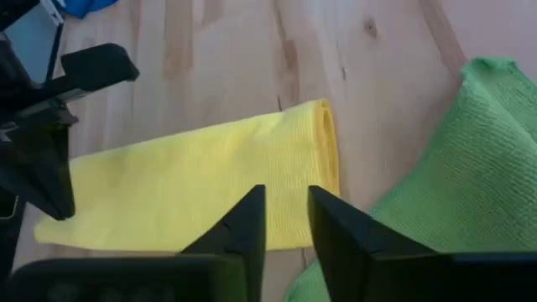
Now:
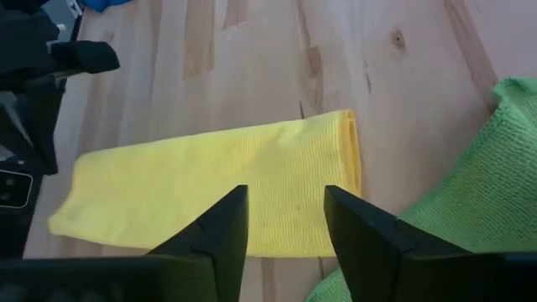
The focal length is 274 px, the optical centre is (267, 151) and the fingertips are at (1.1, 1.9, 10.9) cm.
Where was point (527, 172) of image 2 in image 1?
[492, 148]
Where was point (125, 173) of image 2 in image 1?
[111, 175]
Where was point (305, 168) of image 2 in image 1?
[282, 160]
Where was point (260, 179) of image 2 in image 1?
[239, 174]
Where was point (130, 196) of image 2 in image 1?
[117, 199]
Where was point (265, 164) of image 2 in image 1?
[244, 159]
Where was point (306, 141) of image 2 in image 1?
[283, 133]
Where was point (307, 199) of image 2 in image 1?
[284, 191]
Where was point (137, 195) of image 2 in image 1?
[124, 198]
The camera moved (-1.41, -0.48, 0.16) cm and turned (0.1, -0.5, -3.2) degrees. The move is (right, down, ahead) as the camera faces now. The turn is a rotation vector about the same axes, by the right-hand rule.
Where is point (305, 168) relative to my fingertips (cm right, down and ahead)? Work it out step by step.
Match in image 1: (282, 160)
Lens distortion: small
With the camera's turn undone = (282, 160) rotated by (-0.1, 0.5, 3.2) degrees = (284, 161)
Parallax in x = 284 - 305 = -21 px
Pixels from centre = 284 - 267 = 17 px
Depth = (focal length * move right - pixels from centre * move ahead) / parallax = (274 * (-1.41) - 17 * 0.16) / (-21) = (-386.34 - 2.72) / (-21) = -389.06 / (-21) = 18.5 cm
Right of the camera = (x - centre x) * depth / focal length = (305 - 267) * 18.5 / 274 = 2.6 cm
Down from the camera = (y - centre y) * depth / focal length = (168 - 151) * 18.5 / 274 = 1.1 cm
From the fingertips = (right, down, depth) - fingertips = (2.6, 1.1, 18.5) - (1.1, 1.9, 10.9) = (1.5, -0.8, 7.6) cm
Between the fingers? no
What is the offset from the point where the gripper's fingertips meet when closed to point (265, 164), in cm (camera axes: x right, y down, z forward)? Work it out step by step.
Match in image 1: (244, 159)
Lens distortion: small
With the camera's turn undone = (244, 159) rotated by (-0.1, 0.5, 3.2) degrees = (246, 158)
Parallax in x = 246 - 265 = -19 px
Pixels from centre = 246 - 267 = -21 px
Depth = (focal length * move right - pixels from centre * move ahead) / parallax = (274 * (-1.41) - (-21) * 0.16) / (-19) = (-386.34 - (-3.36)) / (-19) = -382.98 / (-19) = 20.2 cm
Right of the camera = (x - centre x) * depth / focal length = (265 - 267) * 20.2 / 274 = -0.1 cm
Down from the camera = (y - centre y) * depth / focal length = (164 - 151) * 20.2 / 274 = 1.0 cm
From the fingertips = (right, down, depth) - fingertips = (-0.1, 1.0, 20.2) - (1.1, 1.9, 10.9) = (-1.2, -0.9, 9.3) cm
Between the fingers? no
